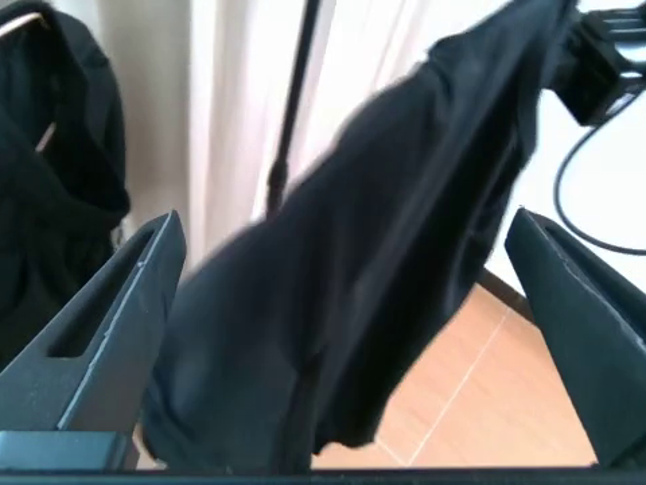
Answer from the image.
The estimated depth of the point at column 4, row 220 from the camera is 12.9 inches.
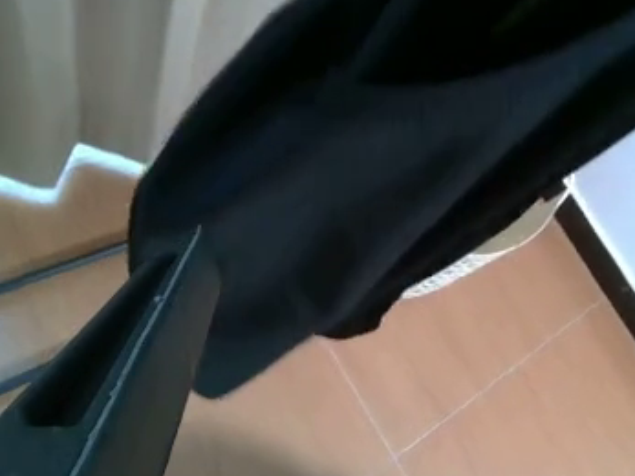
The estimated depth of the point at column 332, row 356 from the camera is 49.9 inches.
